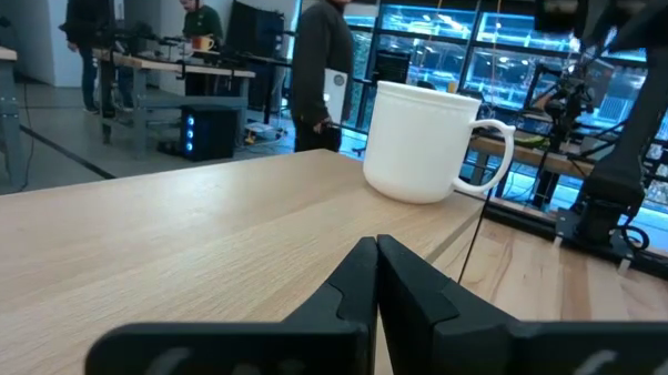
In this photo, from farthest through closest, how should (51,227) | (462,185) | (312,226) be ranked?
(462,185)
(312,226)
(51,227)

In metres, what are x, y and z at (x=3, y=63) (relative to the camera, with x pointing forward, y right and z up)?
(1.975, -1.795, 0.672)

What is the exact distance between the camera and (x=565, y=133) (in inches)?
75.99

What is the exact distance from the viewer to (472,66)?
162.74 inches

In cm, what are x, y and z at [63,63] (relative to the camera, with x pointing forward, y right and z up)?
(413.0, -308.9, 141.3)

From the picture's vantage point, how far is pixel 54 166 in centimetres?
256.2

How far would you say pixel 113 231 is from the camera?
7.33 inches

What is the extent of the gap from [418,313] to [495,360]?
1.01 inches

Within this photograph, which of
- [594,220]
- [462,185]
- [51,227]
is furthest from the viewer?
[594,220]

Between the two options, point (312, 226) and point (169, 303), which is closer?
point (169, 303)

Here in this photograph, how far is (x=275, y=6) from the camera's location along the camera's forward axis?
4594 mm

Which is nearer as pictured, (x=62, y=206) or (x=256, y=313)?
(x=256, y=313)

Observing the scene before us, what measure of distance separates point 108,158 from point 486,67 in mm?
3905

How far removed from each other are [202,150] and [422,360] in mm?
3302

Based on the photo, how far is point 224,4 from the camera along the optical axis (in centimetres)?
427.3

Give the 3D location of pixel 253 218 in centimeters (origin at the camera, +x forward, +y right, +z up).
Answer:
(22.9, -5.1, -1.9)

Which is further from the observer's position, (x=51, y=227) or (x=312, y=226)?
(x=312, y=226)

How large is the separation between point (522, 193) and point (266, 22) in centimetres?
303.4

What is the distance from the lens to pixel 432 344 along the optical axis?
5.8 centimetres

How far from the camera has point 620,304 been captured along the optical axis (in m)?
0.503

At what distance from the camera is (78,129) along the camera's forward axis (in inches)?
135.99

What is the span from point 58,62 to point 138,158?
2.168 m

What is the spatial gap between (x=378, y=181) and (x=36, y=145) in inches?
138.37
